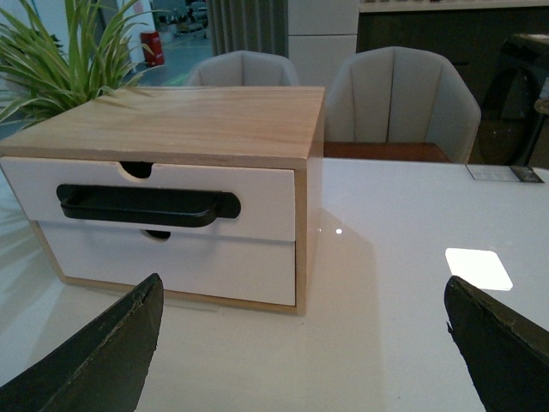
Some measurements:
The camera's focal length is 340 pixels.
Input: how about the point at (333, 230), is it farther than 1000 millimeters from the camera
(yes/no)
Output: no
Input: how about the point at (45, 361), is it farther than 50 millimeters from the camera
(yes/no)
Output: yes
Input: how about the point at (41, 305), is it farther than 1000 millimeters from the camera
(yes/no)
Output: no
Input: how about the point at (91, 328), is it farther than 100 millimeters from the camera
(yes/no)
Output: no
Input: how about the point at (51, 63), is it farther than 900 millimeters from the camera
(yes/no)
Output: no
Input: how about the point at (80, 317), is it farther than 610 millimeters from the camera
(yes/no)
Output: no
